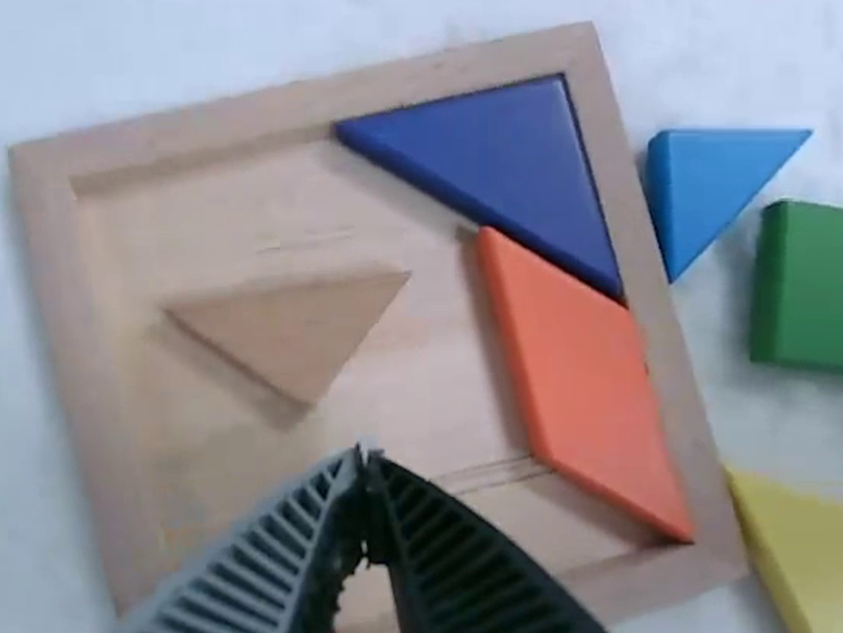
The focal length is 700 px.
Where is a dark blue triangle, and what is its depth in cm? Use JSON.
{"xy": [497, 153], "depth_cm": 14.1}
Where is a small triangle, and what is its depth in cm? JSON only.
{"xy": [296, 324], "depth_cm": 14.2}
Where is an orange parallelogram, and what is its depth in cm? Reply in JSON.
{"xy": [580, 378], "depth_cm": 14.0}
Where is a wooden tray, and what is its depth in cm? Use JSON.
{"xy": [56, 333], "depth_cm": 13.6}
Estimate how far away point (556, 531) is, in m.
0.144
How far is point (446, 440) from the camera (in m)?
0.143
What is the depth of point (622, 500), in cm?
14.0
